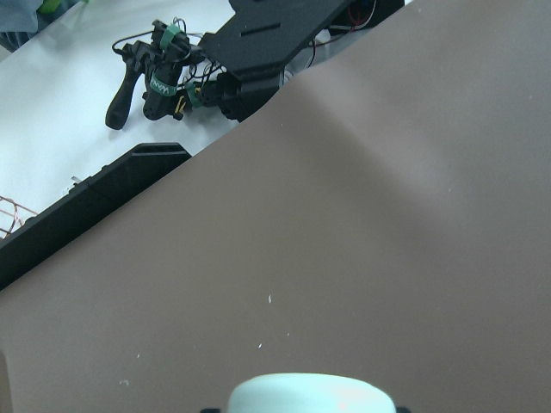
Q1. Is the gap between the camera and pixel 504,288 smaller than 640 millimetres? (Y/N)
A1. Y

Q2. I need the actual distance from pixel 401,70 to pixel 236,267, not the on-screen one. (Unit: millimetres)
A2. 273 millimetres

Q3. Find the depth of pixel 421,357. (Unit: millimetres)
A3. 320 millimetres

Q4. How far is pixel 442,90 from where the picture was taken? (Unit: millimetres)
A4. 405 millimetres

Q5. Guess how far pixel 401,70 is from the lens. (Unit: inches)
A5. 16.9 inches

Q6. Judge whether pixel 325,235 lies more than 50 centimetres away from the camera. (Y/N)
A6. N

